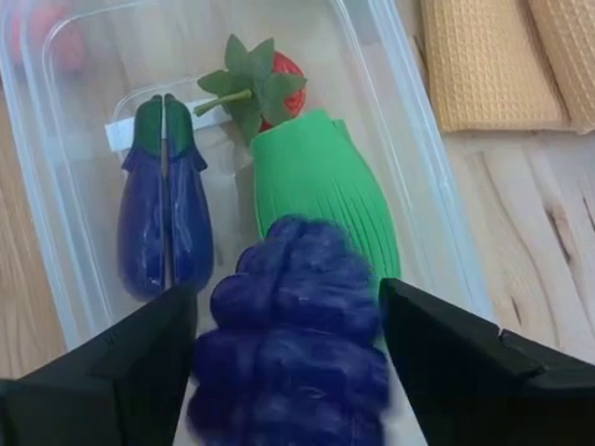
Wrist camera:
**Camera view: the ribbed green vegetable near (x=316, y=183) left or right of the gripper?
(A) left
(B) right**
(B)

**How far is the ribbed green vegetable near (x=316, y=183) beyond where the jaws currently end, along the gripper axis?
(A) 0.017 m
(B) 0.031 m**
(B)

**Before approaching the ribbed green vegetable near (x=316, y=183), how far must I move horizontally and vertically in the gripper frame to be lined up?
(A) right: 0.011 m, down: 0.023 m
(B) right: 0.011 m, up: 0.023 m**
(B)

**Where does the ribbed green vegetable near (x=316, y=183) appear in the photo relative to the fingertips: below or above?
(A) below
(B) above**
(B)

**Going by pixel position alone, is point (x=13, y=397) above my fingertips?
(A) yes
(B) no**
(B)

